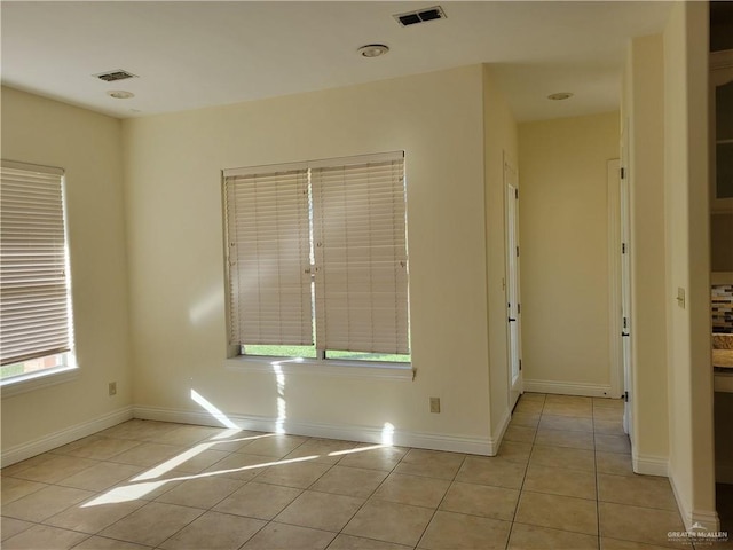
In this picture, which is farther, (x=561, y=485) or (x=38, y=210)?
(x=38, y=210)

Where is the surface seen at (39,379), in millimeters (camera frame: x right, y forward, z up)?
(-2468, 3818, -791)

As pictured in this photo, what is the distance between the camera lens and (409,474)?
329 cm

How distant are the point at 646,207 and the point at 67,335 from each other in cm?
435

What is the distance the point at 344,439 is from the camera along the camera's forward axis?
12.9 ft

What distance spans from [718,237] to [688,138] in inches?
28.6

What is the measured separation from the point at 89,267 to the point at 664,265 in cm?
432

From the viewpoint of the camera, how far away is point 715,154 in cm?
255

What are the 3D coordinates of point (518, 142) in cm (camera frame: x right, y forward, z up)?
(153, 511, 134)

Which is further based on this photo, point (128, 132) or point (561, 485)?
point (128, 132)

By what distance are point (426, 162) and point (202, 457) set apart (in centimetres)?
269

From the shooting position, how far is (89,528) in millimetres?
2756

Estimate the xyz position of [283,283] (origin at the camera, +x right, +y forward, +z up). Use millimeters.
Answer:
(-678, 4129, -70)

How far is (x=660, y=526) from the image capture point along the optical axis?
102 inches

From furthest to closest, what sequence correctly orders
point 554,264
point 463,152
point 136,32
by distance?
point 554,264 → point 463,152 → point 136,32

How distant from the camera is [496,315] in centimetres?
382

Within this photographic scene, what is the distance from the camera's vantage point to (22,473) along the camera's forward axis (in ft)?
11.5

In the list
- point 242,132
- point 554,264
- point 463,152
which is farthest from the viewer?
point 554,264

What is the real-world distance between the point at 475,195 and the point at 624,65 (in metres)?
1.37

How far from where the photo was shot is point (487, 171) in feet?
11.7

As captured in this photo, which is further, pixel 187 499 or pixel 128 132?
pixel 128 132

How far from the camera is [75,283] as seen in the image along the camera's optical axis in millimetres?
4148

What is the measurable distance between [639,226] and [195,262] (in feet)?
11.2
